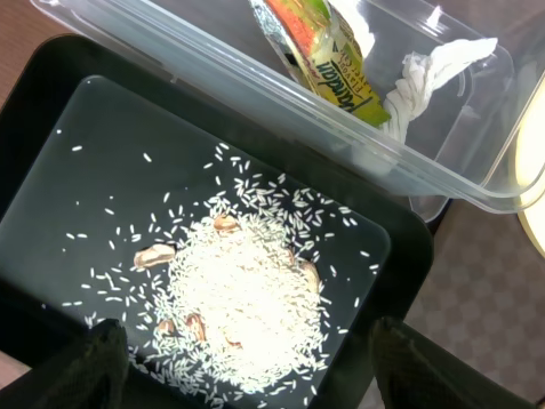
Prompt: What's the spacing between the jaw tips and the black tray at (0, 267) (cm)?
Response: 23.5 cm

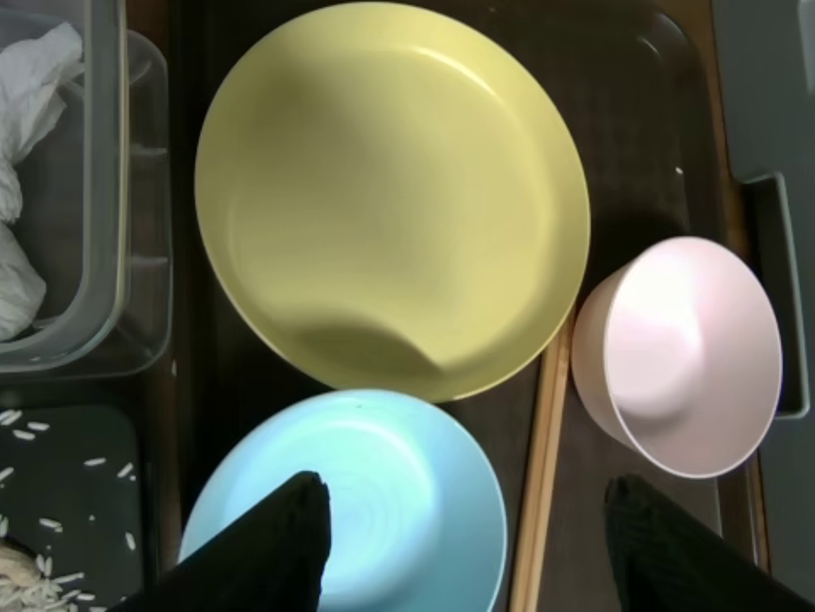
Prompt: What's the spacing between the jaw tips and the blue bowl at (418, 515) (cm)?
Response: 17.6 cm

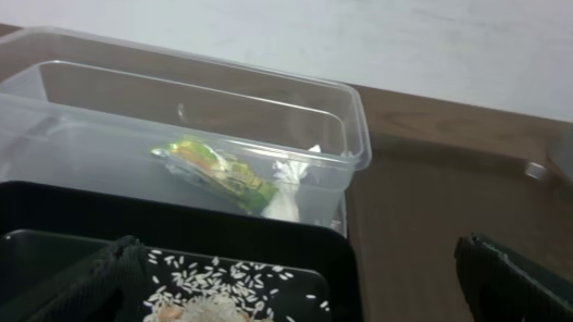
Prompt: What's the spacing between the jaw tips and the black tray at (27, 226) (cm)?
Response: 27.0 cm

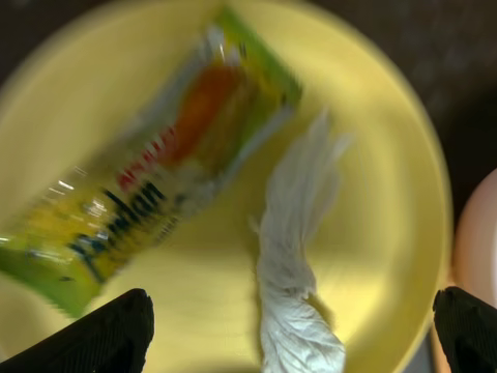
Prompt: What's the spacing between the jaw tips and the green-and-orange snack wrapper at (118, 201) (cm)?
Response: 8.7 cm

